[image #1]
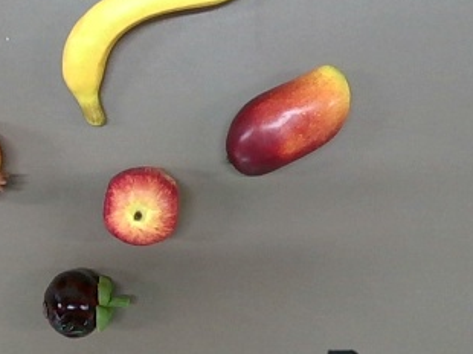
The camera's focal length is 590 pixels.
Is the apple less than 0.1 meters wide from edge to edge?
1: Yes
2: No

1

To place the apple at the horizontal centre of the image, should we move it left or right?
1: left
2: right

2

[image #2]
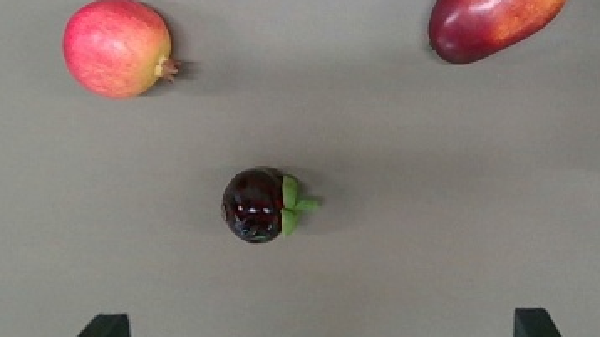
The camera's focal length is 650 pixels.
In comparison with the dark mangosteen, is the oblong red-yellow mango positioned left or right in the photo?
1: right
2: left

1

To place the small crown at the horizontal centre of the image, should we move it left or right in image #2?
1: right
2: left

1

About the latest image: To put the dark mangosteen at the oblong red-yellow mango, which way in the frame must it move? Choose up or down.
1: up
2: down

1

